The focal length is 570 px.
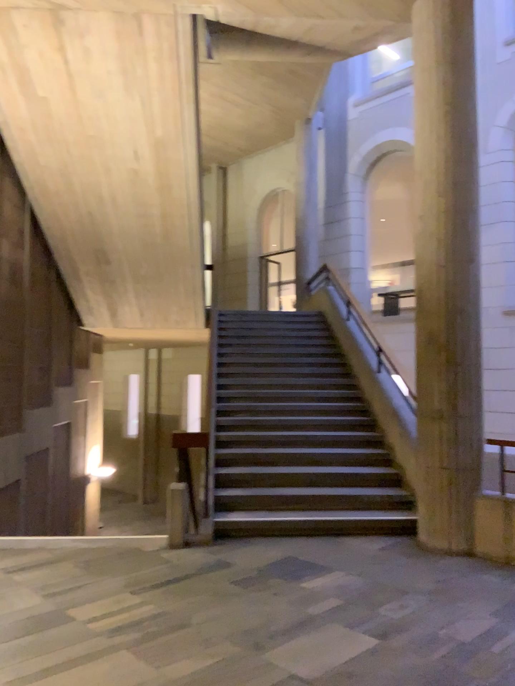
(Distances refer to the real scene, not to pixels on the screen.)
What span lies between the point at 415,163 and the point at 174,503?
358cm

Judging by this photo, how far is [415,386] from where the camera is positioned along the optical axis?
4836 mm

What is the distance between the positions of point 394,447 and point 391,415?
0.28 metres

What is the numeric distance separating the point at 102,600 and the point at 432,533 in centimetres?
266

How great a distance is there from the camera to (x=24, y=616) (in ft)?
11.2

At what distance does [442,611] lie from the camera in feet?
11.5

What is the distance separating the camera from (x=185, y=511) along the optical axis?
4.87 metres

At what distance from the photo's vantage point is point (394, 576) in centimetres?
407

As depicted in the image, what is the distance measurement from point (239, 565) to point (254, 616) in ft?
2.97

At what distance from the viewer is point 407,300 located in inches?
195

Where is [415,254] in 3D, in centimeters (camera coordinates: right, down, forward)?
(136, -69, 489)

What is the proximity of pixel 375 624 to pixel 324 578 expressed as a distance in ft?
2.47

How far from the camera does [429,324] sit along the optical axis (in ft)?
15.7

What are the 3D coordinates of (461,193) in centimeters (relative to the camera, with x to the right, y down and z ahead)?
(174, -121, 486)

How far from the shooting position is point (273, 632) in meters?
3.20

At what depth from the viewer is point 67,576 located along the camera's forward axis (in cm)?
406

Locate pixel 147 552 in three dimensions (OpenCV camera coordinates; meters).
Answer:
(-0.88, 1.76, 4.64)
